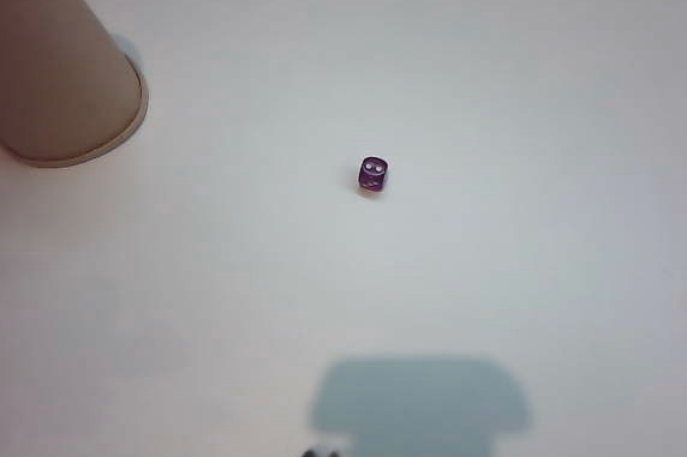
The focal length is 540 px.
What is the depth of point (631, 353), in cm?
23.9
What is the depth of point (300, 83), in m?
0.286
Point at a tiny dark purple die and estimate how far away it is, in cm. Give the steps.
Pixel: (374, 173)
Endpoints: (368, 191), (376, 157)
Span in the image = √((376 - 368)² + (191 - 157)²) = 35 px
True span ≈ 1.7 cm
Distance from the camera = focal length · true span / span in the image = 540 · 1.7 / 35 = 26.2 cm
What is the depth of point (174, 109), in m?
0.278
